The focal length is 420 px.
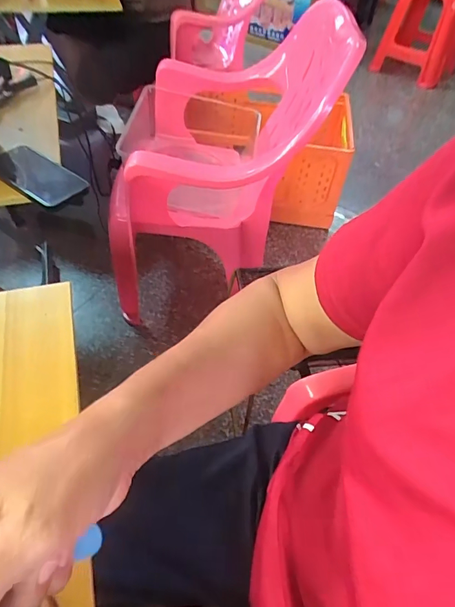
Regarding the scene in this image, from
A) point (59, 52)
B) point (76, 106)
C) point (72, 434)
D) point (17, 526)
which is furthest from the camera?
point (59, 52)

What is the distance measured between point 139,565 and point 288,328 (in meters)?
0.31

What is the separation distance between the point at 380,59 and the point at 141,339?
167.7 centimetres

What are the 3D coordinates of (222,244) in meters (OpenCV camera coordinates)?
(-0.012, -0.145, 1.034)

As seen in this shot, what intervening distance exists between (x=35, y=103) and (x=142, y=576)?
85.3cm

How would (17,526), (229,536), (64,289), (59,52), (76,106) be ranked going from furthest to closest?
(59,52) > (76,106) > (64,289) > (229,536) > (17,526)

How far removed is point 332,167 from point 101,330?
790 mm

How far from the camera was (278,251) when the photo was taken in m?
1.32

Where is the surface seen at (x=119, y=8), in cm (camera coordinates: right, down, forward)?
(-33.9, -92.4, 131.3)

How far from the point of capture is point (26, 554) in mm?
177

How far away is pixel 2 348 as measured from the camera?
0.46 metres

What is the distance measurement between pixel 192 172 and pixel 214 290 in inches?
20.49

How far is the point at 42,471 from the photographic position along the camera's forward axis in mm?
194

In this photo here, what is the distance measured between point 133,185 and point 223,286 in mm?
512

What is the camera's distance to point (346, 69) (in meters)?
0.67

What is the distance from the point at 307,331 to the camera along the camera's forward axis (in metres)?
0.35

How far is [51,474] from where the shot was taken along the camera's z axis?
7.60 inches

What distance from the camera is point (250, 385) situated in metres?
0.35

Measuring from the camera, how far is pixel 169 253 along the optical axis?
4.228 ft

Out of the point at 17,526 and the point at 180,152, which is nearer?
the point at 17,526

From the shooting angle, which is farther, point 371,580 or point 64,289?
point 64,289

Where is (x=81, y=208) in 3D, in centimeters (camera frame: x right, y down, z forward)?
(-43.2, -28.0, 122.9)

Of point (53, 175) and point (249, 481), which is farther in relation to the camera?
point (53, 175)
